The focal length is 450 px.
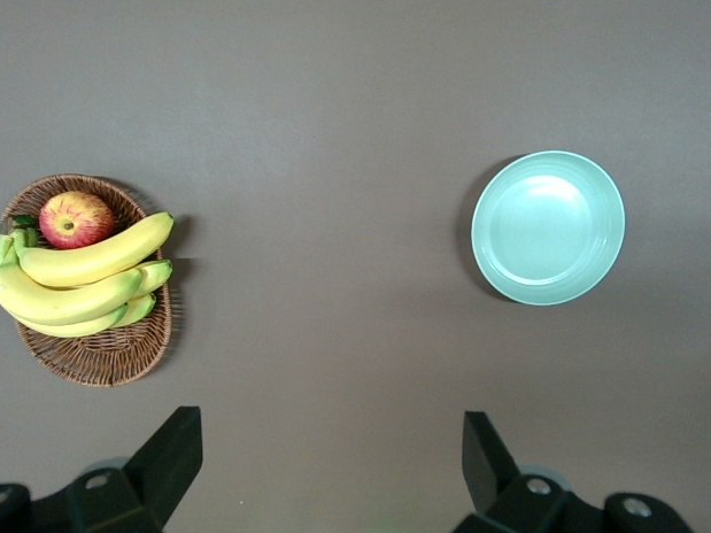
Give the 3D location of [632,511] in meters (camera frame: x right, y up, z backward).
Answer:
(0.059, -0.052, -0.093)

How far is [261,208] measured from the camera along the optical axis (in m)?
0.582

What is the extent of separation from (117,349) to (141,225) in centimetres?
19.5

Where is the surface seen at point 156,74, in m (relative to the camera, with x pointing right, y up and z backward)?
(-0.246, 0.238, -0.549)

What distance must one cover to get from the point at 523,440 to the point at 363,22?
61.1cm

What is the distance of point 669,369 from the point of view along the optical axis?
2.054ft

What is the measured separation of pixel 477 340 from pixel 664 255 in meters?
0.278

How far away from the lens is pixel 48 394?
2.074ft

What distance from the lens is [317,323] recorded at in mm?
613

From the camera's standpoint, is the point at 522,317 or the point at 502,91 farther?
the point at 522,317

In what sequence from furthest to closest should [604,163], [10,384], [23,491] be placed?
1. [10,384]
2. [604,163]
3. [23,491]

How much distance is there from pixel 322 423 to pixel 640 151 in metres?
0.567

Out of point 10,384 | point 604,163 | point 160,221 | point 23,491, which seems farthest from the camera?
point 10,384

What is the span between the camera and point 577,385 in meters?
0.631

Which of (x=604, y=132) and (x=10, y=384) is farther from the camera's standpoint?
(x=10, y=384)

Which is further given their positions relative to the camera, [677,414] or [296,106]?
[677,414]

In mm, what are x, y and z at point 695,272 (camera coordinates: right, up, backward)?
(466, -9, -599)

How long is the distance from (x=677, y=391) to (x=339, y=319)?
19.68 inches

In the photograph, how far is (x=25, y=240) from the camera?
52.5 cm

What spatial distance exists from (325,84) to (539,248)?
1.145 feet

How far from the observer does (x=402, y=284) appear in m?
0.602

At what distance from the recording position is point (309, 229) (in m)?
0.587

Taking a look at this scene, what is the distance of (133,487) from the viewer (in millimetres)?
109
